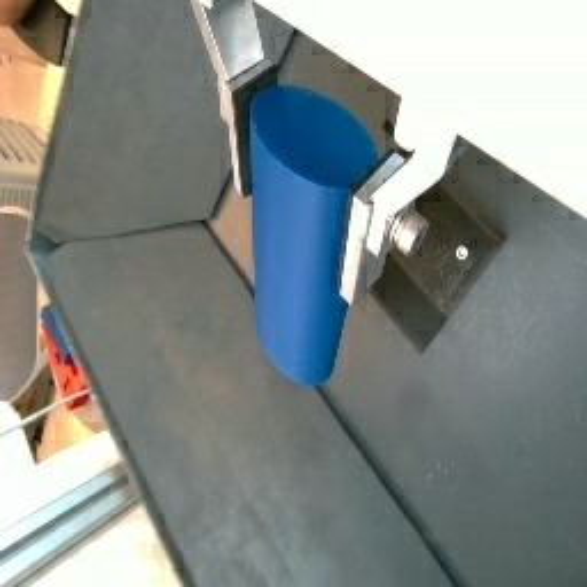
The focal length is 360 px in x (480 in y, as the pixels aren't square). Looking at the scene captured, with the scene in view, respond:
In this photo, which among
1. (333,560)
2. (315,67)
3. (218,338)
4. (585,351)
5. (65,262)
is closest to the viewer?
(585,351)

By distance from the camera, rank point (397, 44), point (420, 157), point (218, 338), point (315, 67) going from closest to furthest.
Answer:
point (397, 44)
point (420, 157)
point (315, 67)
point (218, 338)

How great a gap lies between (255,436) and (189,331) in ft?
0.433

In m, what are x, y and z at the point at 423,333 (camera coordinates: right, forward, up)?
(0.130, 0.341, -0.029)

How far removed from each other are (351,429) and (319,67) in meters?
0.317

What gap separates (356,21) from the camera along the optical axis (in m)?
0.069

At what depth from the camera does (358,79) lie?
38.4cm

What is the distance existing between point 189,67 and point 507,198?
1.176 ft

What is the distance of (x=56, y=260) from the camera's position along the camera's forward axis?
49.2 centimetres

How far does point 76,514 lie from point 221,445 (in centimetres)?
17.3

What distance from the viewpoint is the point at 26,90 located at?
180.0 cm

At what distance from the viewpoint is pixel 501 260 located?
32.8cm

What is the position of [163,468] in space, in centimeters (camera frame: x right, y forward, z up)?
(-13.8, 39.9, -14.8)

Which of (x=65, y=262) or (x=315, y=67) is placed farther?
(x=65, y=262)

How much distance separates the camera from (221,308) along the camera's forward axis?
0.465 metres

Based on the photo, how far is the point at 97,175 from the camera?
18.41 inches

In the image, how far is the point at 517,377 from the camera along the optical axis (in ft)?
1.075

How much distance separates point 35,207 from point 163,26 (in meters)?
0.251

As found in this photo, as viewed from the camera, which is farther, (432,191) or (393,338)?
(393,338)

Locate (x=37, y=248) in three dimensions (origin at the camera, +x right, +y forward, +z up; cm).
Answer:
(-34.8, 49.5, 4.7)

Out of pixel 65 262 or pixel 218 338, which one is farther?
pixel 65 262

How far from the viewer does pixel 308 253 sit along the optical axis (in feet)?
0.419

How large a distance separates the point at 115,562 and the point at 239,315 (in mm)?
263
